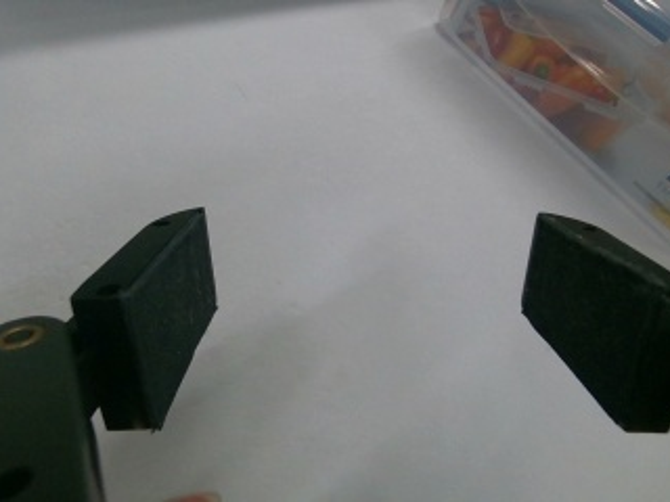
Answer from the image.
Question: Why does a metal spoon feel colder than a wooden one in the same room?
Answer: Metal conducts heat away from your hand faster than wood does, so it feels colder even at the same temperature.

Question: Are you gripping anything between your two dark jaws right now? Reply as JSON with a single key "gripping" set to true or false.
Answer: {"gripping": false}

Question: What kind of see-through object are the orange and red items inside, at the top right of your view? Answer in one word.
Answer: Container

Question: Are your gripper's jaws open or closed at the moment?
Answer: Your gripper's jaws are wide open.

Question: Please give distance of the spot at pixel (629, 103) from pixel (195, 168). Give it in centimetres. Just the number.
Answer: 19.6

